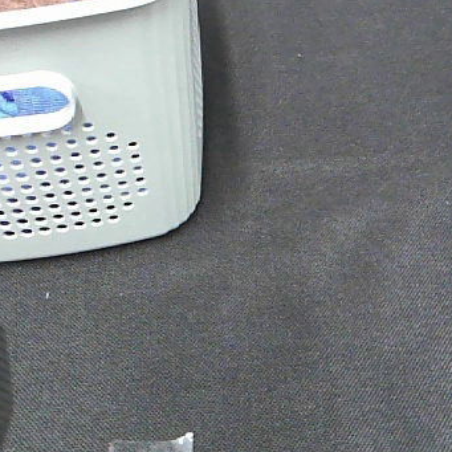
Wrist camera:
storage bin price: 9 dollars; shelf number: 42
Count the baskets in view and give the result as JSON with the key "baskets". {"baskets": 1}
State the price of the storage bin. 9 dollars
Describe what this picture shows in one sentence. A light grey plastic basket with rows of small holes and a white-rimmed handle opening sits at the upper left on a dark woven fabric surface, with a small piece of clear, shiny material at the bottom edge.
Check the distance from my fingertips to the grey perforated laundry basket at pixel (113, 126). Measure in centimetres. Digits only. 25.2
